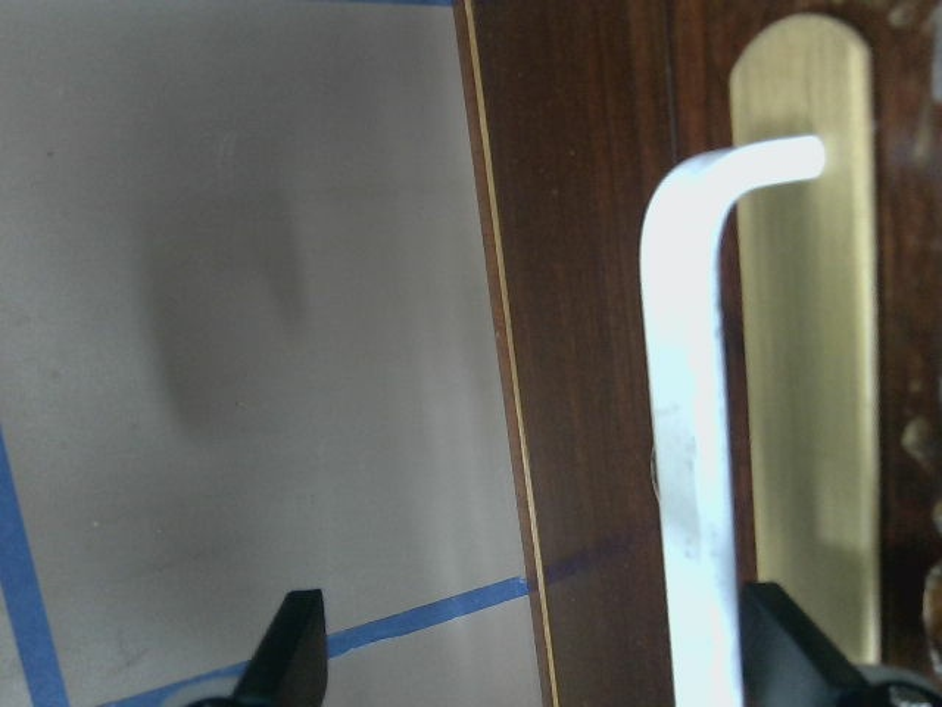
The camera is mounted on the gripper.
sideways alignment to the white handle: 25 mm to the right
measured depth of the white handle: 116 mm
